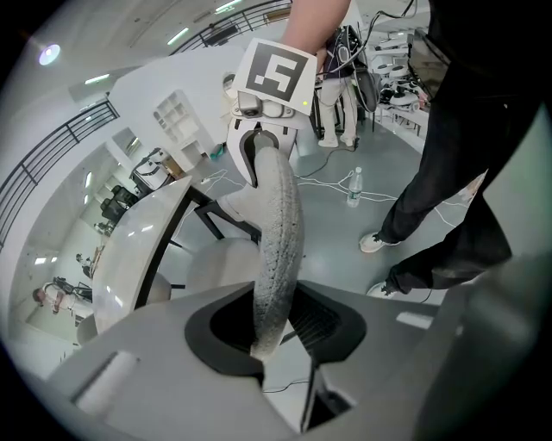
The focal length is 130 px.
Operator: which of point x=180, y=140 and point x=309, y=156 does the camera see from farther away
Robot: point x=180, y=140
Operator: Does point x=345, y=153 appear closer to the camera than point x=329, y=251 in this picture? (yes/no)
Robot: no
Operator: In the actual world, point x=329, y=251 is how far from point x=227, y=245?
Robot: 0.64m
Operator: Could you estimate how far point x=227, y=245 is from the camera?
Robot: 0.51m
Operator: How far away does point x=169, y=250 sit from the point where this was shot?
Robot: 1.42m
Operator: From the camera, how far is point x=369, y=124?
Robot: 1.53m
